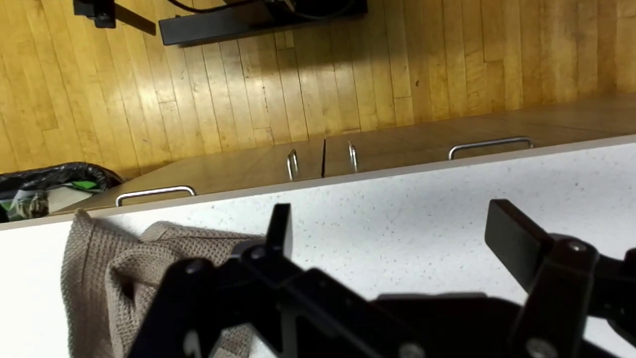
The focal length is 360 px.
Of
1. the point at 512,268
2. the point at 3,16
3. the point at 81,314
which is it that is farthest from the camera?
the point at 3,16

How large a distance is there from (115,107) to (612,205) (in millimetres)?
1342

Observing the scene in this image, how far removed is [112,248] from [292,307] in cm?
29.7

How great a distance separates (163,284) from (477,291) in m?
0.333

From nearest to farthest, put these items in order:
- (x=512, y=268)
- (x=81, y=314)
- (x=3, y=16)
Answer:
(x=512, y=268) → (x=81, y=314) → (x=3, y=16)

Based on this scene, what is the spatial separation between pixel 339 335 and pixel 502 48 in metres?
1.379

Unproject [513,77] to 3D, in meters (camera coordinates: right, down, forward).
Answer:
(0.654, -0.350, 1.240)

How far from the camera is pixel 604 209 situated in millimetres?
339

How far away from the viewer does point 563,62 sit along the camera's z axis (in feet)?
4.042

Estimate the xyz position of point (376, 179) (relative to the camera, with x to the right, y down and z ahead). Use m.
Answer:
(0.051, -0.001, 0.335)

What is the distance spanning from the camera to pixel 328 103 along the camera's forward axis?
48.99 inches

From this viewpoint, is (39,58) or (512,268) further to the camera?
(39,58)

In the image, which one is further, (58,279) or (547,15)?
(547,15)

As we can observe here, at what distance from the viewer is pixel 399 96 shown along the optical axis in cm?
124.5

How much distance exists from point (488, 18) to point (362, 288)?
1.177m

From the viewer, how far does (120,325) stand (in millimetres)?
299

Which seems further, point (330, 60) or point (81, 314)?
point (330, 60)

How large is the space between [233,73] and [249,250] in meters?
1.195

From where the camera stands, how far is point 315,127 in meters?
1.260

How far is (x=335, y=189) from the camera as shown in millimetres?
338

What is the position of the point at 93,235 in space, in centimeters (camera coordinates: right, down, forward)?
(-20.5, 5.0, 32.9)

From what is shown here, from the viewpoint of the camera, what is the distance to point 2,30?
1.177 metres

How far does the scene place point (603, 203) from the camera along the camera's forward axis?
0.338m
